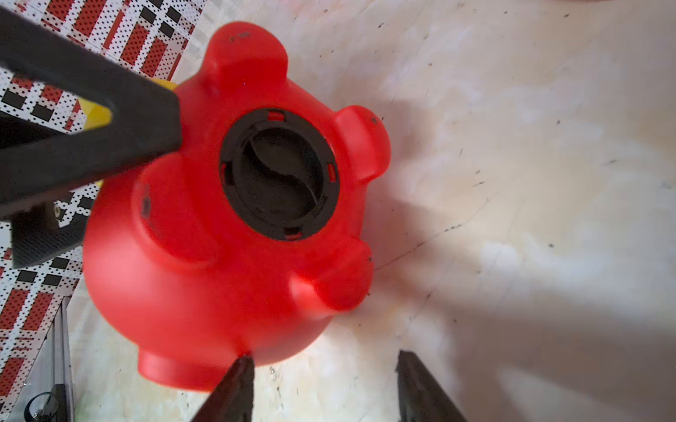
- Is the point at 348,139 set back farther from the camera than the point at 477,33? (Y/N)
= N
- So how far away from us is the point at 619,406 in this picture (centimetres)?
= 8.4
- Is the distance from the camera to the point at 46,113 smaller than the distance from the camera to the point at 167,273? (Y/N)
= N
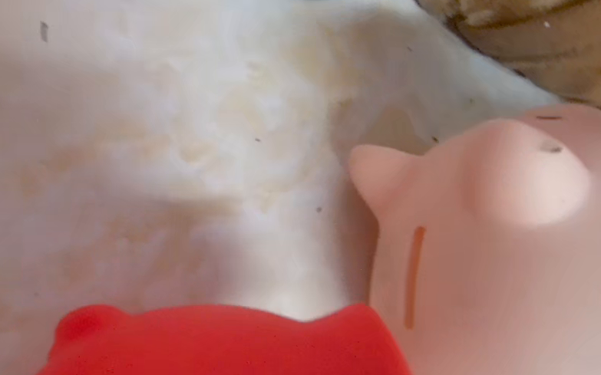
- Is the point at 311,245 set back farther from the camera than the point at 539,297? (Y/N)
= Y
- So how far away from us is the point at 0,356 in this picture (centimetres)?
= 14.2
- Is the distance from the camera to the point at 4,231 smaller than the distance from the camera to the point at 512,205? (Y/N)
= Y
